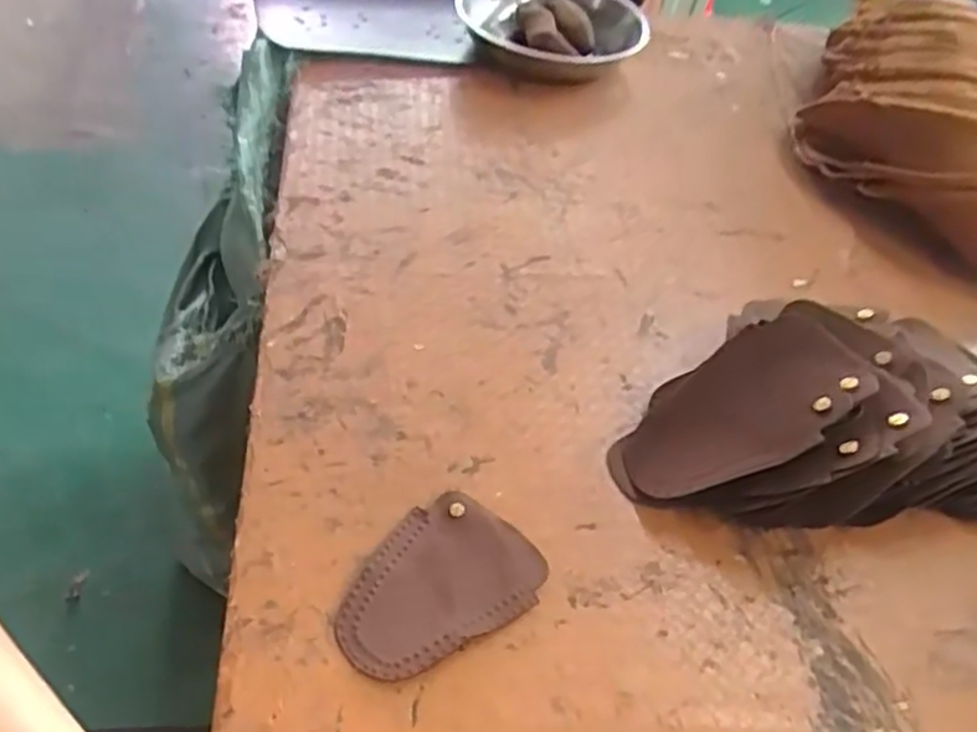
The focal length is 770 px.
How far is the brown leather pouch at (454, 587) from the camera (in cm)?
43.7
